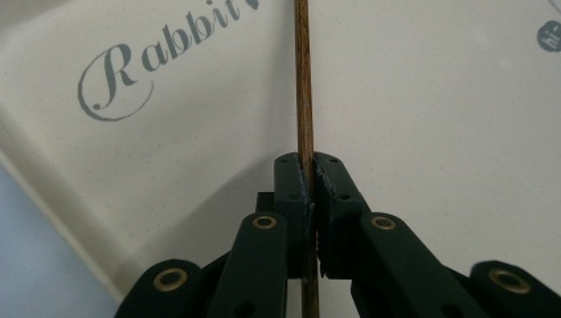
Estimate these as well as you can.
Prompt: I'd like the distance from the camera to the surface at (x=224, y=64). In cm, please.
Response: 13.8 centimeters.

Prompt: Estimate how far the tray at (x=429, y=119) lies from the surface at (x=195, y=64) in the physical scene. In cm, please.
Response: Estimated: 12.0 centimeters.

Prompt: Can you tell me whether the wooden chopstick at (x=303, y=80) or the surface at (x=281, y=195) is closer to the camera?
Response: The surface at (x=281, y=195) sits closer.

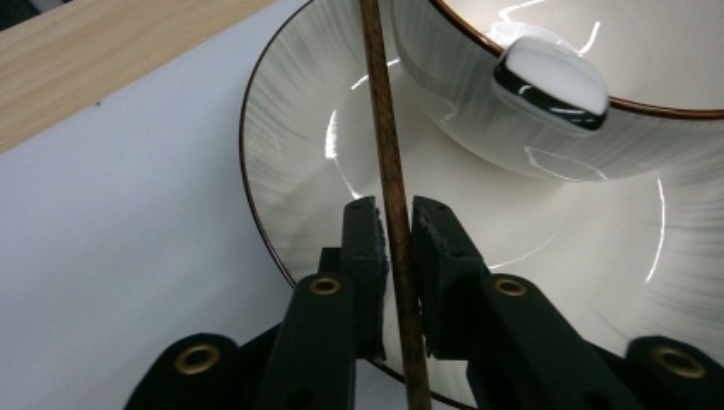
Prompt: I'd like the distance from the camera to the surface at (x=472, y=207). In cm, please.
Response: 14.4 centimeters.

Prompt: Estimate how far the surface at (x=487, y=279) lies from the bowl at (x=547, y=120) in the physical scene. In cm, please.
Response: Estimated: 3.3 centimeters.

Prompt: Can you tell me whether the bowl at (x=547, y=120) or the saucer at (x=291, y=128) is closer to the camera?
Response: The bowl sits closer.

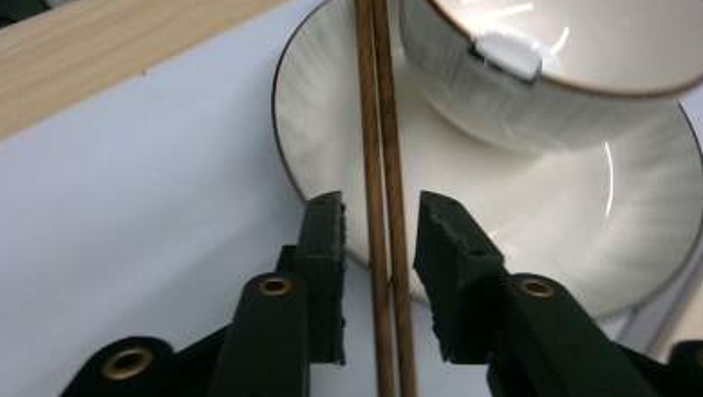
Prompt: I'd like the distance from the camera to the white ribbed bowl at (x=588, y=38). In cm, please.
Response: 17.2 centimeters.

Prompt: Estimate how far the surface at (x=134, y=226) lies from the white spoon at (x=506, y=56) in the physical scene. In cm, please.
Response: Estimated: 14.6 centimeters.

Prompt: Can you tell me whether the white saucer at (x=326, y=120) or the white spoon at (x=506, y=56) is closer to the camera?
Response: The white spoon sits closer.

